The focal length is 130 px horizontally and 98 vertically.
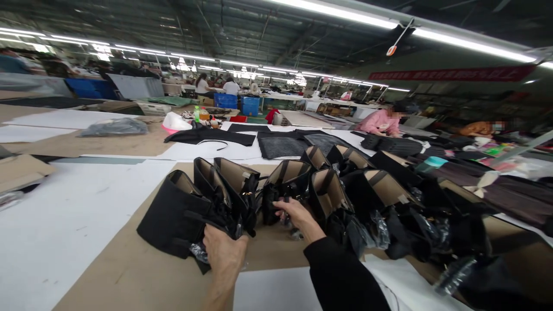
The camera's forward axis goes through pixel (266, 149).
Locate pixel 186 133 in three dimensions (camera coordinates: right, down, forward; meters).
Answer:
(-0.597, -0.160, 1.006)

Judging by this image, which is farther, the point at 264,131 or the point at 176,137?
the point at 264,131

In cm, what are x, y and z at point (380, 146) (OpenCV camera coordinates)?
(104.8, -4.4, 122.2)

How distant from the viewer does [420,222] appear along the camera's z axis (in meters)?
0.41

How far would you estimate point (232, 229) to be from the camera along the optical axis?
315mm

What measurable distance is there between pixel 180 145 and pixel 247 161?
512mm

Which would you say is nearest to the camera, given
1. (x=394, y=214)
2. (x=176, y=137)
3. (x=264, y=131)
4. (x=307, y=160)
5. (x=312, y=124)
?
(x=394, y=214)

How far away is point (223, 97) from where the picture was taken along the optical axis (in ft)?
12.09

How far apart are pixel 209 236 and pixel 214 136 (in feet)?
3.14

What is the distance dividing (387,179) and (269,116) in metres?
2.28

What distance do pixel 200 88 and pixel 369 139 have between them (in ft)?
16.26

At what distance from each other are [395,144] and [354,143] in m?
0.36

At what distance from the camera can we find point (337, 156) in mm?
696

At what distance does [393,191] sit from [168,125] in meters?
1.47

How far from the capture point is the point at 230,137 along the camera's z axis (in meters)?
1.13

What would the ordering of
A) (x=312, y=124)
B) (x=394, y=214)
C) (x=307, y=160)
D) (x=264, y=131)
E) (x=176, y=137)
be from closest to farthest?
(x=394, y=214) → (x=307, y=160) → (x=176, y=137) → (x=264, y=131) → (x=312, y=124)

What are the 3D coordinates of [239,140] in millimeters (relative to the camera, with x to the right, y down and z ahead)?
(-211, -103, 1098)

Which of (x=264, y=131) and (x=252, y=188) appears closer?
(x=252, y=188)

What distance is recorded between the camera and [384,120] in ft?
6.25

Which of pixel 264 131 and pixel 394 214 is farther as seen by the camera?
pixel 264 131

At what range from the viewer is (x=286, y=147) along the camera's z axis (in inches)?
41.43

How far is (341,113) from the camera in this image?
23.869 feet

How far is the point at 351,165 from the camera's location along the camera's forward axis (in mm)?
630
